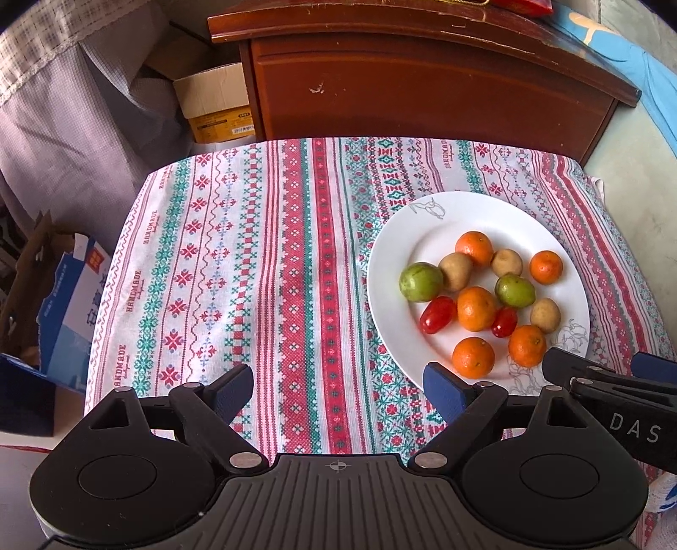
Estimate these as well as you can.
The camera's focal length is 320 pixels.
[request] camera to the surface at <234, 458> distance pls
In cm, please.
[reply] around 6.1cm
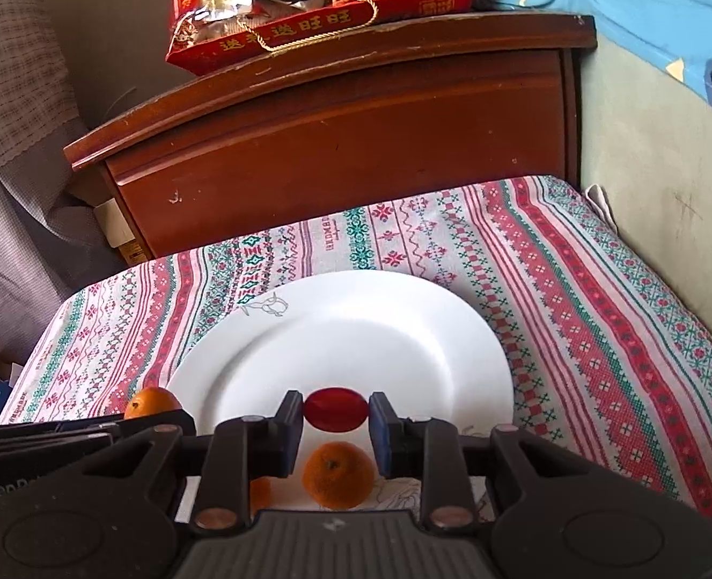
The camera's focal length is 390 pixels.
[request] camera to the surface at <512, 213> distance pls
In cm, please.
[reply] around 32.4cm
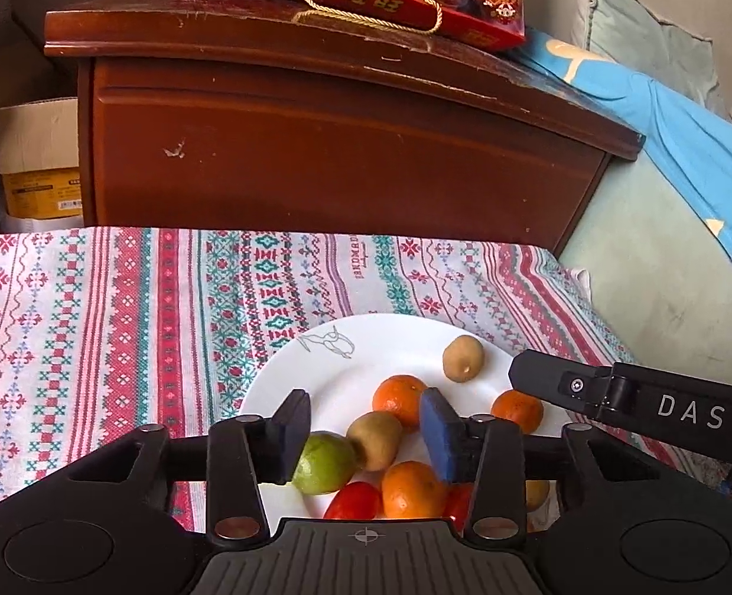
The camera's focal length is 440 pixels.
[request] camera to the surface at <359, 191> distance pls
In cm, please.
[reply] around 33.3cm
